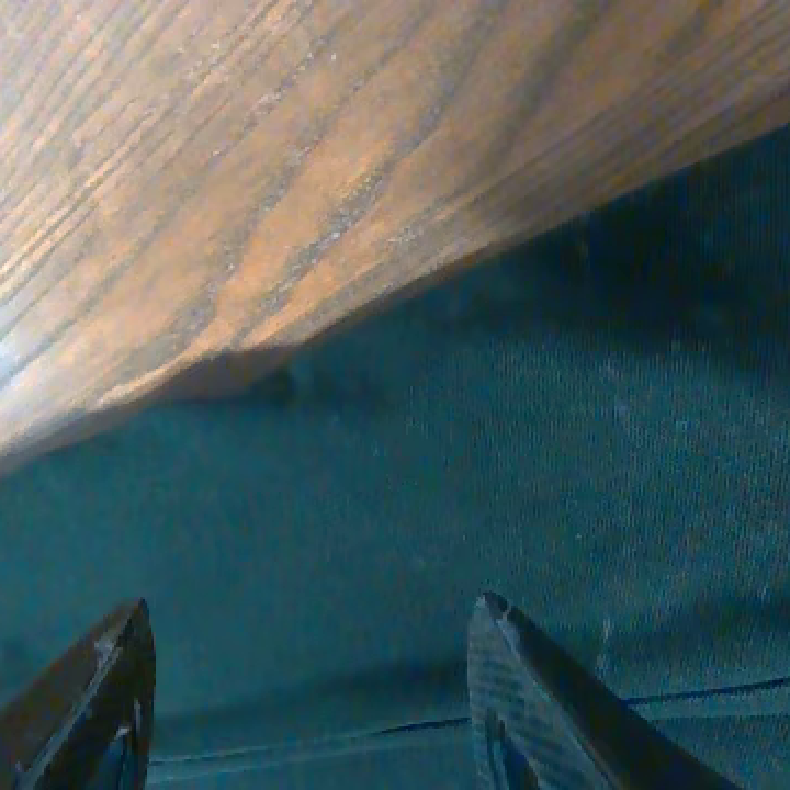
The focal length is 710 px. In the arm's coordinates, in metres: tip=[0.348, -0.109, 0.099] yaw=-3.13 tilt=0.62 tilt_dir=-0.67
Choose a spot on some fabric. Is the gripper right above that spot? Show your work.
Fabric: pixel (661, 435)
Spot straight below the gripper: (506, 505)
Offset right in the image ≈ 0.036 m
Offset up in the image ≈ 0.022 m
Image right, in the arm's axes = (cos(yaw), sin(yaw)) = (cos(-3.13), sin(-3.13)) = (-1.000, -0.012)
Image up, in the arm's axes = (-sin(yaw), cos(yaw)) = (0.012, -1.000)
Move = offset right × image right + offset up × image up = 0.036 × (-1.000, -0.012) + 0.022 × (0.012, -1.000) = (-0.036, -0.022) m
New position = tip + move = (0.348, -0.109) + (-0.036, -0.022) = (0.312, -0.131) m
Distance to move = √((-0.036)² + (-0.022)²) = 0.042 m
Lined up (within 0.02 m)? 0.042 ≥ 0.02, so no
